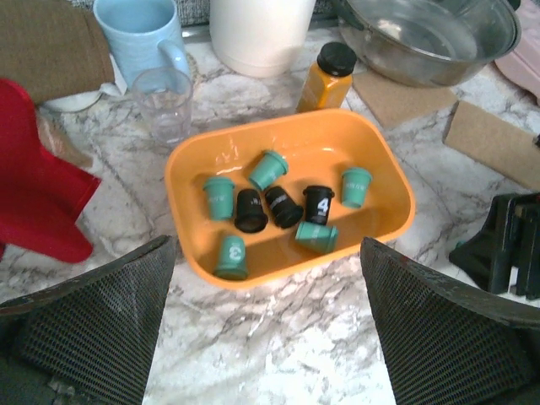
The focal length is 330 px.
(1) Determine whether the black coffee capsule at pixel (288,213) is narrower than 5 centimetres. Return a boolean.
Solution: True
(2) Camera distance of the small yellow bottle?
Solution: About 37.4 centimetres.
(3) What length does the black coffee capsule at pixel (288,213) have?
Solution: About 4.8 centimetres.
